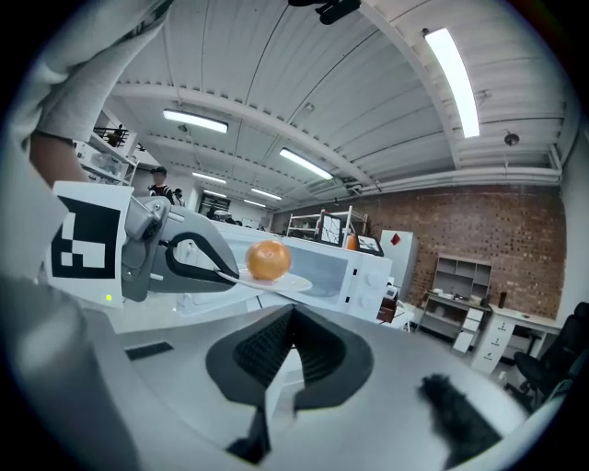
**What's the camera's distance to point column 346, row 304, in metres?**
0.440 metres.

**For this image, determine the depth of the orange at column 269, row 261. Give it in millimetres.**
169 millimetres.

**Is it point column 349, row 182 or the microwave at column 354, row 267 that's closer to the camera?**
The microwave at column 354, row 267.

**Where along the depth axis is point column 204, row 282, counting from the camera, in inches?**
5.3 inches.

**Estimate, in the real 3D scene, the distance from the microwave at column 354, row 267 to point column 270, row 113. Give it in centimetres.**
243.2 centimetres.

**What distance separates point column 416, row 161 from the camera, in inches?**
69.8 inches.

